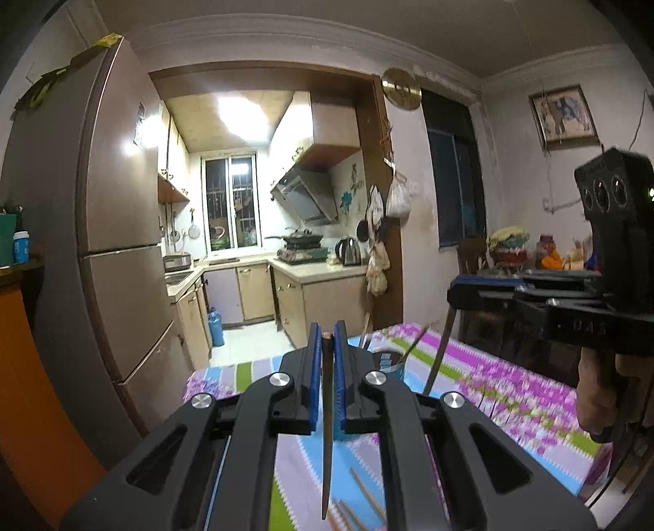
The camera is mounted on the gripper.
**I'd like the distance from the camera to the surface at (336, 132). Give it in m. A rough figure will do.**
~1.56 m.

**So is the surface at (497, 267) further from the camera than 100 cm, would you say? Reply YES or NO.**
YES.

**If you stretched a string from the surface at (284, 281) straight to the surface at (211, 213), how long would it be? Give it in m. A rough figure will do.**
~1.79 m.

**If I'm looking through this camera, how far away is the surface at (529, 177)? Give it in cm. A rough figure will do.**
~156 cm.

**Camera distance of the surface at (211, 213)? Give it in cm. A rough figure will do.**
~310 cm.

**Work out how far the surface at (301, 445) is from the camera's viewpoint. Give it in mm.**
~358 mm.

